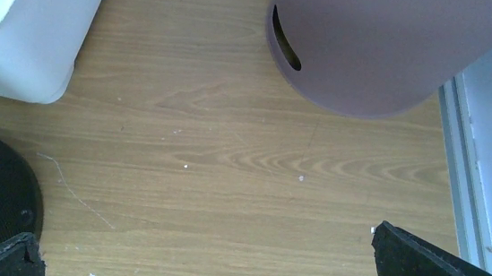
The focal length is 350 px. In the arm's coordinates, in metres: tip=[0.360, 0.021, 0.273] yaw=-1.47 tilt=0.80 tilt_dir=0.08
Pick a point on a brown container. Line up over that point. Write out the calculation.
Brown container: at (380, 13)
Where the gripper would land: (203, 253)
Error right in the picture: about 0.133 m
Error up in the picture: about 0.168 m
Picture right, in the arm's axes = (cos(yaw), sin(yaw)) = (cos(-1.47), sin(-1.47)) = (0.101, -0.995)
Picture up, in the arm's axes = (-sin(yaw), cos(yaw)) = (0.995, 0.101)
Move = error right * picture right + error up * picture up = 0.133 * (0.101, -0.995) + 0.168 * (0.995, 0.101) = (0.181, -0.115) m
Target = tip + move = (0.360, 0.021) + (0.181, -0.115) = (0.541, -0.094) m
Distance to move = sqrt(0.181^2 + (-0.115)^2) = 0.214 m
Lined up already (within 0.02 m)? 0.214 >= 0.02, so no
